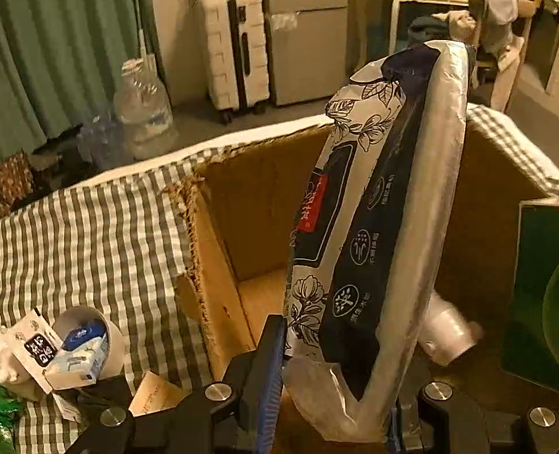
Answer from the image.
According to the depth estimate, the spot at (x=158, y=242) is 0.373 m from the camera.
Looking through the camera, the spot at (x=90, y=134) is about 1.401 m away.
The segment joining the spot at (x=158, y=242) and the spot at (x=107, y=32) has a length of 1.771 m.
